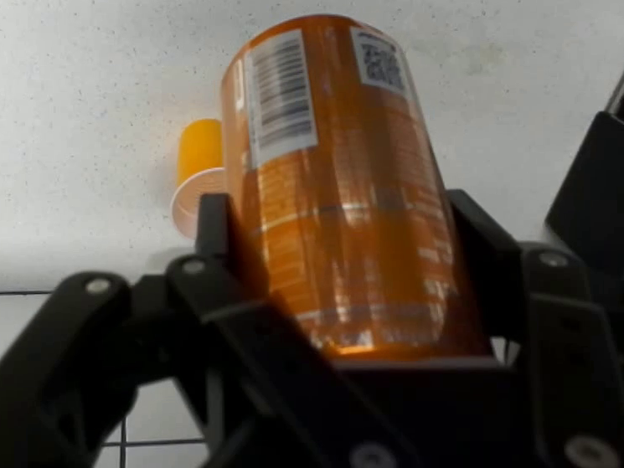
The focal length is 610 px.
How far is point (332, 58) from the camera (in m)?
0.156
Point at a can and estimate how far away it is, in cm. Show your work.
Position in the image: (328, 133)
Edges: (235, 229), (438, 172)
Span in pixels = √((438 - 235)² + (229 - 172)²) = 211 px
Physical span ≈ 5.0 cm
Distance = focal length × physical span / span in pixels = 610 × 5.0 / 211 = 14.5 cm
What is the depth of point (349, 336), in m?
0.115
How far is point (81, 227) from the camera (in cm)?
69.9
